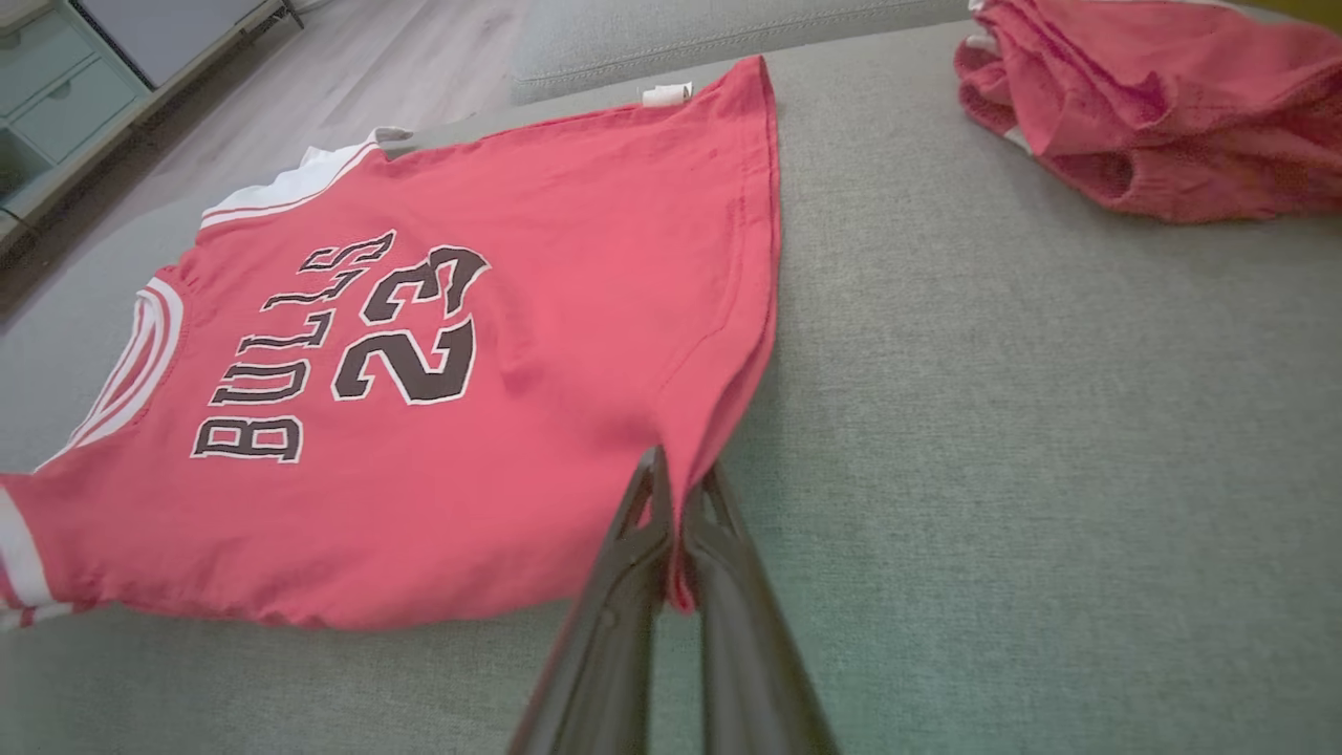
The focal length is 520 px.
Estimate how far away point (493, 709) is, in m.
0.173
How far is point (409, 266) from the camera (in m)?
0.280
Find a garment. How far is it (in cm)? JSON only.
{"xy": [449, 321], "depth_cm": 24.8}
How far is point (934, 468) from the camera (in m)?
0.173
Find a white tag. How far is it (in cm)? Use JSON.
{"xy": [668, 95], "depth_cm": 30.6}
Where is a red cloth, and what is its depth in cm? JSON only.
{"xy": [1167, 101], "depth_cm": 16.7}
